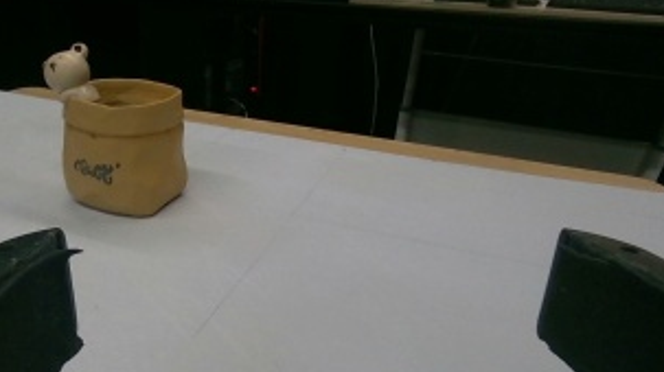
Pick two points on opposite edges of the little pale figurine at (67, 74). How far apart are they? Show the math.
Actual size ≈ 2.7 cm
Edges: (62, 51), (73, 96)
Size in the image = √((73 − 62)² + (96 − 51)²) = 46 px
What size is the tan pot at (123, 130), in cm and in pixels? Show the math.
Actual size ≈ 7.6 cm
Edges: (64, 147), (180, 147)
Size in the image = 180 − 64 = 116 px
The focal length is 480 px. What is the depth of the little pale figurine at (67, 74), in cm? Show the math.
Distance = focal length × actual size / size in the image = 480 × 2.7 / 46 = 28.2 cm
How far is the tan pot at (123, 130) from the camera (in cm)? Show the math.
Distance = focal length × actual size / size in the image = 480 × 7.6 / 116 = 31.4 cm
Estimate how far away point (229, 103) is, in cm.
203.2
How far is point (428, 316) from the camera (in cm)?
24.3
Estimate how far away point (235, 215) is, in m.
0.330
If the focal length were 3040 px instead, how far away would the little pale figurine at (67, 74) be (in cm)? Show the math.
Distance = focal length × actual size / size in the image = 3040 × 2.7 / 46 = 178.4 cm
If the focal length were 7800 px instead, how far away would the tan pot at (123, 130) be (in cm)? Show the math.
Distance = focal length × actual size / size in the image = 7800 × 7.6 / 116 = 511.0 cm
